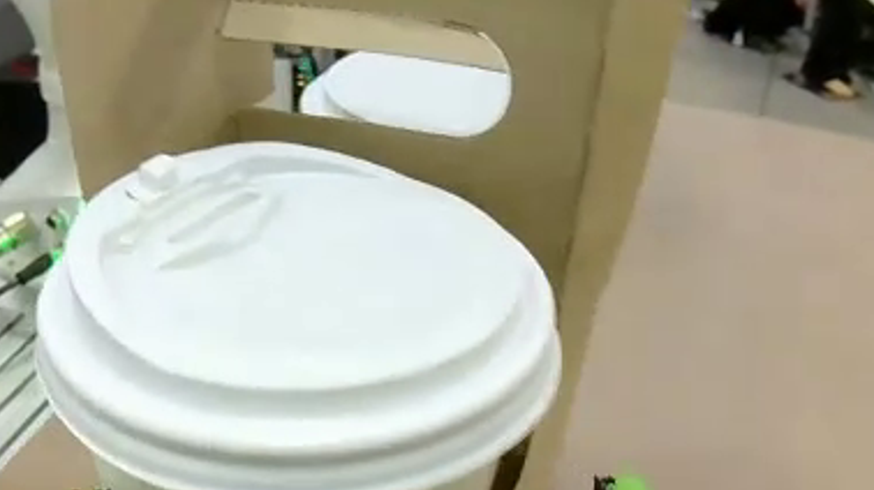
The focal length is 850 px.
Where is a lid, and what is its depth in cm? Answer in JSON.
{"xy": [283, 327], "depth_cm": 10.9}
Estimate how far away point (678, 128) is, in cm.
65.9
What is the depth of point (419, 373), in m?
0.101
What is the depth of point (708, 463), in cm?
33.3
